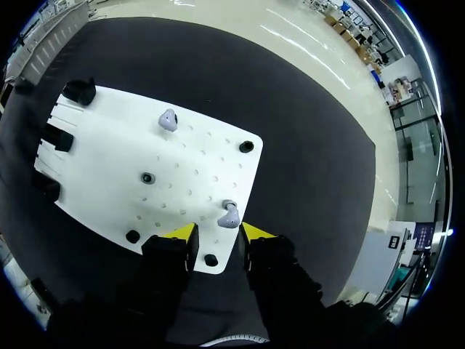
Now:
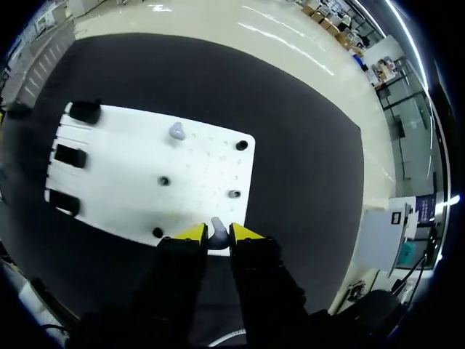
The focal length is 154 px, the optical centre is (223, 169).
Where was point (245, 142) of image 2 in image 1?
[251, 144]
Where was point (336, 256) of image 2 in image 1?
[333, 280]
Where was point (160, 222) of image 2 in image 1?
[138, 223]
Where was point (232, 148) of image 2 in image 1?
[234, 149]
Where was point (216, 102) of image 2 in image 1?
[222, 94]
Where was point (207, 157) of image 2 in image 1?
[202, 155]
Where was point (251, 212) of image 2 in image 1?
hidden
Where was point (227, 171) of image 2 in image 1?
[224, 175]
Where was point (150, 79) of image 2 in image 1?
[152, 63]
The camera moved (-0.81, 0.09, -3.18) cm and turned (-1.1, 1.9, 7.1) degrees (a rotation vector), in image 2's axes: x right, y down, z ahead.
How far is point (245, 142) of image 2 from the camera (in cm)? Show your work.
Match in image 1: (251, 144)
Lens distortion: small
With the camera's turn undone = (251, 144) rotated by (1.1, -1.9, -7.1) degrees = (242, 138)
Shift in y = 138 − 142 = -4 px, too small to triangulate
Depth ≈ 18.6 cm
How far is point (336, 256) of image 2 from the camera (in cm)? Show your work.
Match in image 1: (333, 280)
Lens distortion: too large to triangulate
Depth ≈ 24.0 cm
